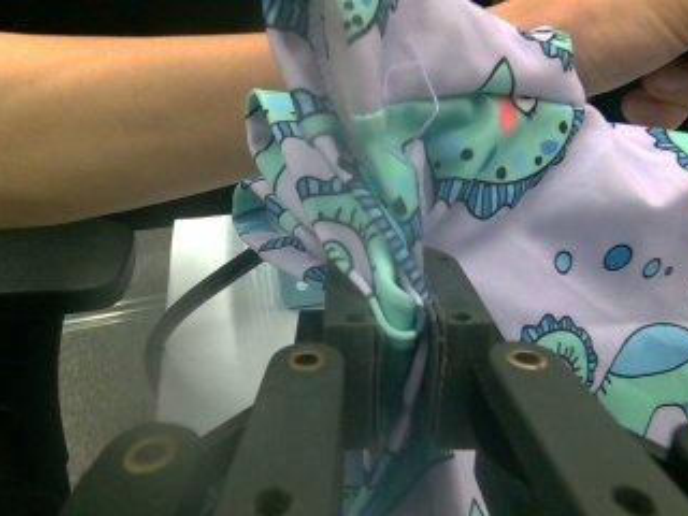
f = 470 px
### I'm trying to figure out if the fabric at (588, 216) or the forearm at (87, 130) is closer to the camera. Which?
Pretty sure it's the fabric.

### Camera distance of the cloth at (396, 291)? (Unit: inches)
3.4 inches.

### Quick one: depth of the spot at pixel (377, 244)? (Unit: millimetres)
90 millimetres, roughly.

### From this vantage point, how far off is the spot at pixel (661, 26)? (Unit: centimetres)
About 15.9 centimetres from the camera.

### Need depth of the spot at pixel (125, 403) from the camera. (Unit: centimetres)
Maybe 109.8 centimetres.

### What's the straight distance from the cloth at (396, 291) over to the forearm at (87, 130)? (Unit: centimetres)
Around 17.2 centimetres, point to point.

